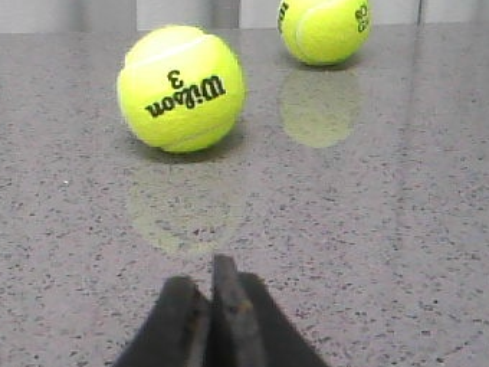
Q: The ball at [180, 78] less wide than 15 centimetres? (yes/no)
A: yes
